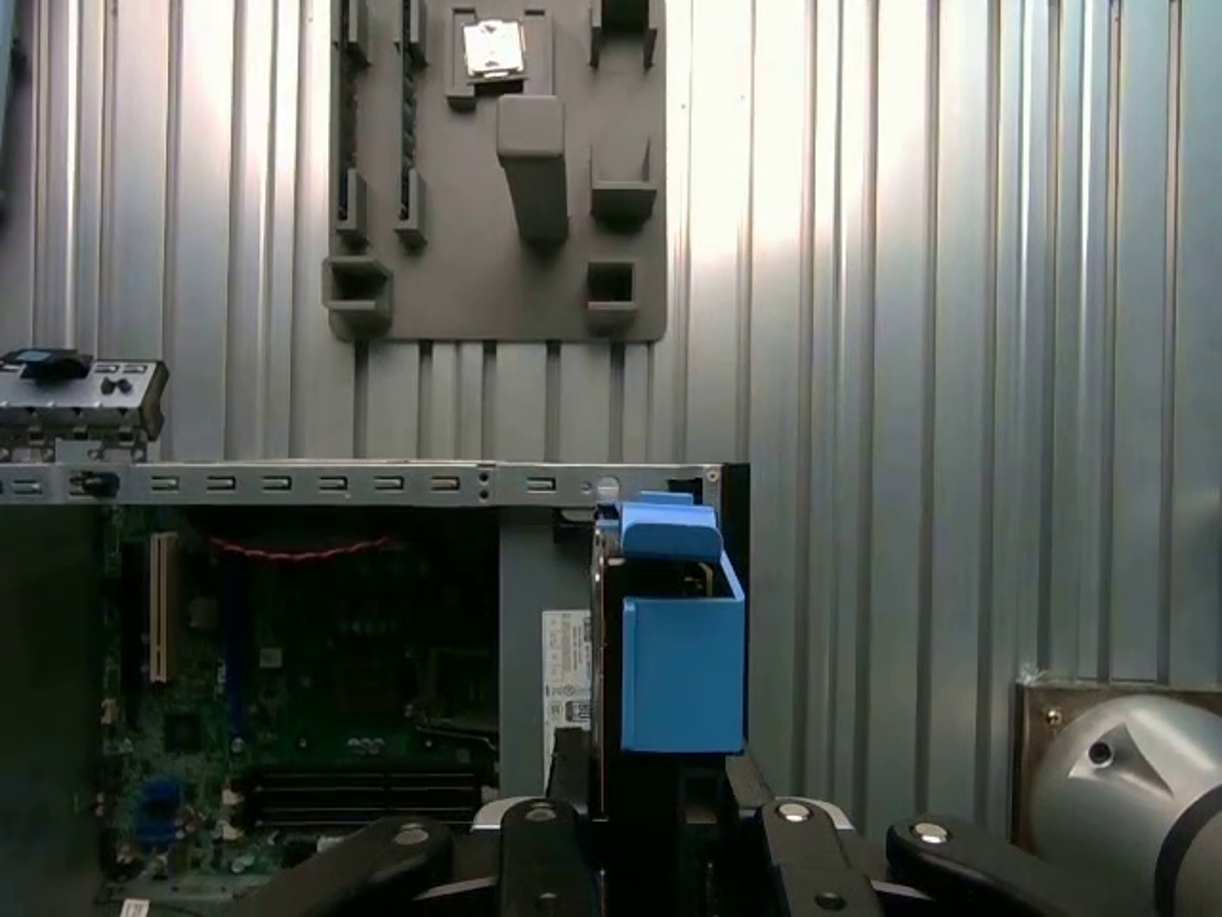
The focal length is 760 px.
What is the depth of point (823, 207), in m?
0.481
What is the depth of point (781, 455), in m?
0.478
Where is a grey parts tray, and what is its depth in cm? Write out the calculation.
Position in the image: (443, 180)
Edges: (331, 170), (663, 170)
Span in the image = 663 - 331 = 332 px
Real span ≈ 20.1 cm
Distance = focal length * real span / span in the image = 760 * 20.1 / 332 = 46.0 cm
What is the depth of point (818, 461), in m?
0.478
